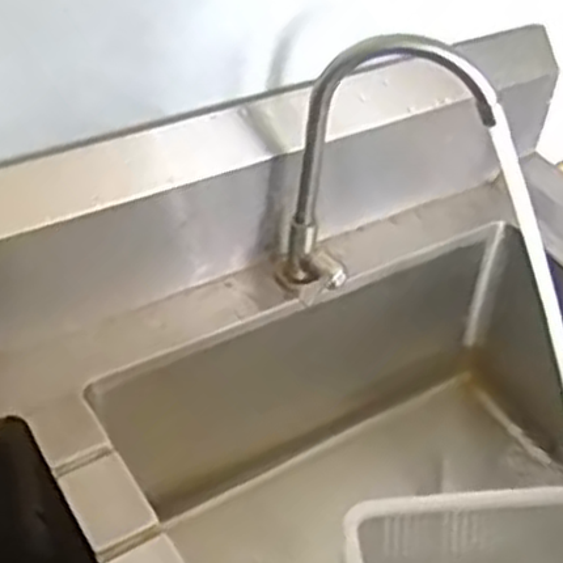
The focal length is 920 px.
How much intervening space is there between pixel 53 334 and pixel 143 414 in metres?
0.291

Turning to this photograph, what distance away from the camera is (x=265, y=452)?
114.8 centimetres

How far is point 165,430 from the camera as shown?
1.117 metres

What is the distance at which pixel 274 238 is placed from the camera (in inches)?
35.92

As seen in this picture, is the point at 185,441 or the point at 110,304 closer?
the point at 110,304

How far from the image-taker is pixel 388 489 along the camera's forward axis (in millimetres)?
1144

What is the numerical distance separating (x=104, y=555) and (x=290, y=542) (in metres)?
0.501

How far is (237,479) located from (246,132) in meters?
0.492

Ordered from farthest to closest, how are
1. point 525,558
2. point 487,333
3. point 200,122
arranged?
point 487,333 → point 525,558 → point 200,122

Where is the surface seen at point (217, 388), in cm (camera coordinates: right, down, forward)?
(-7.7, 12.9, 112.7)

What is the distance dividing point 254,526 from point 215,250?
0.422 metres

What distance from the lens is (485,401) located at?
1107mm

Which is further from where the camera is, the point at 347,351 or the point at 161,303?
the point at 347,351

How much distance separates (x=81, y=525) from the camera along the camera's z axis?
0.693 meters

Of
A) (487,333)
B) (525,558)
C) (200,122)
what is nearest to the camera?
(200,122)

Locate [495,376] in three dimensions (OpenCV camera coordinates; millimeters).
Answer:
(254, 113, 1088)

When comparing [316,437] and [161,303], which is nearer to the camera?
[161,303]

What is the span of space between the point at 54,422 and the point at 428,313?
511mm

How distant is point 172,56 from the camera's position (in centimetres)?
77.1

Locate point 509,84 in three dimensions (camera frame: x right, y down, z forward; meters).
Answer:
(0.255, -0.220, 1.011)

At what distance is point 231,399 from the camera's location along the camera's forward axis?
113.6 cm

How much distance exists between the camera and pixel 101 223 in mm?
823

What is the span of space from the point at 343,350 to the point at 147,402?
0.803ft
